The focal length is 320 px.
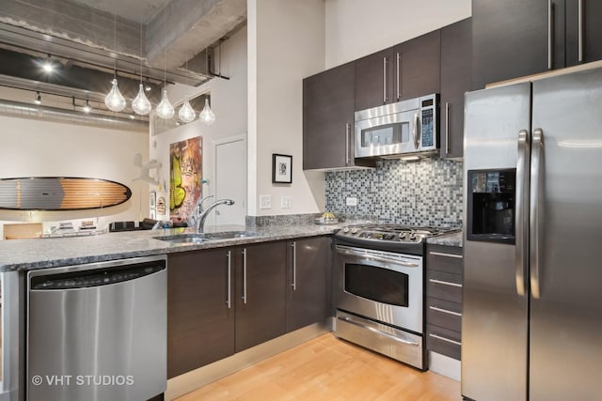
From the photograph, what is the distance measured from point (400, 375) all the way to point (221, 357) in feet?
3.99

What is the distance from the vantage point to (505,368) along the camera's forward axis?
65.7 inches

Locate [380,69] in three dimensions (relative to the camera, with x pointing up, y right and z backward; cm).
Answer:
(111, 68, -273)

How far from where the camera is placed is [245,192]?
450 centimetres

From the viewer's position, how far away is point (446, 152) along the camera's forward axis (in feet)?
7.57

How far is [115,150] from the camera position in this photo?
7121mm

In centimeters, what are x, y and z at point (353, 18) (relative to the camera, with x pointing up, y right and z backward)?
(188, 54, -331)

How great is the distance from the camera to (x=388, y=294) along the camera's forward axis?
7.80 feet

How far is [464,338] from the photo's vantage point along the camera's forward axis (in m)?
1.82

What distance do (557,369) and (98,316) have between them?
7.25 ft

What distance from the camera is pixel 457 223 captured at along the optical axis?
2.61 metres

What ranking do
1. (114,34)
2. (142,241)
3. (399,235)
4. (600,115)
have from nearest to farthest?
(600,115) < (142,241) < (399,235) < (114,34)

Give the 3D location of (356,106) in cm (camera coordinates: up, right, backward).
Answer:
(85, 51, -290)

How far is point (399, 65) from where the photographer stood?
260 cm

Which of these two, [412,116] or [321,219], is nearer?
[412,116]

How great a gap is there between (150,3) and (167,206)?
151 inches

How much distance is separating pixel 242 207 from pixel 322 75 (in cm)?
212

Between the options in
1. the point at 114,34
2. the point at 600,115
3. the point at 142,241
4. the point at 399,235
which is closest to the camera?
the point at 600,115

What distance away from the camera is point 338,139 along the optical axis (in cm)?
304

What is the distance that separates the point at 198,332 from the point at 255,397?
0.52 metres

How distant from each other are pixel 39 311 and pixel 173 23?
360 centimetres

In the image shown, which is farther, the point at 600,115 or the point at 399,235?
the point at 399,235

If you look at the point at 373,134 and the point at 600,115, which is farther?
the point at 373,134
